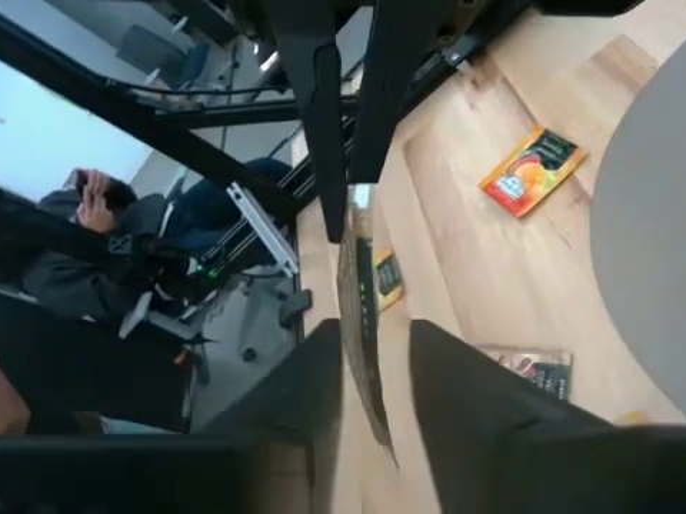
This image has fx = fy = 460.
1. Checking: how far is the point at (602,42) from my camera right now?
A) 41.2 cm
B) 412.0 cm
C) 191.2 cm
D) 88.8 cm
A) 41.2 cm
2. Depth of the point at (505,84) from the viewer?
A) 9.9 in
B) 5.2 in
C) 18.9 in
C) 18.9 in
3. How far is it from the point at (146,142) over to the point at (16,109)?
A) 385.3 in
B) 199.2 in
B) 199.2 in
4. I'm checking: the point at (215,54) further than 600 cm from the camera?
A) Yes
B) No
B) No
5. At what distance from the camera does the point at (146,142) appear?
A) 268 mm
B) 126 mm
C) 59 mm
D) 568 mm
D) 568 mm
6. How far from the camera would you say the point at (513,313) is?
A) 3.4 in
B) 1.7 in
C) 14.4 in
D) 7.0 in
C) 14.4 in
